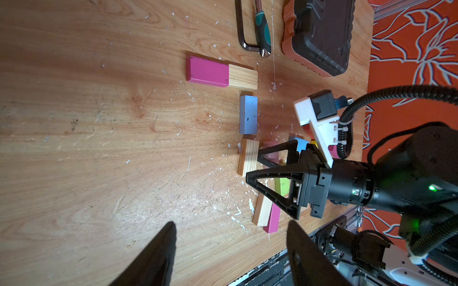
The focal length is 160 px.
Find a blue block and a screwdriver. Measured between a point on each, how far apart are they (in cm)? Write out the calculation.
Blue block: at (249, 115), depth ≈ 26.8 cm
Screwdriver: at (262, 29), depth ≈ 26.7 cm
Offset in the image plane ≈ 13.5 cm
Depth offset = 26.8 − 26.7 = 0.1 cm
Total distance = √(offset in the image plane² + depth offset²) = √(13.5² + 0.1²) = 13.5 cm
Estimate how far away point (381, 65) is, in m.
0.654
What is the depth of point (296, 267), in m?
0.081
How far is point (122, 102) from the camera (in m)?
0.177
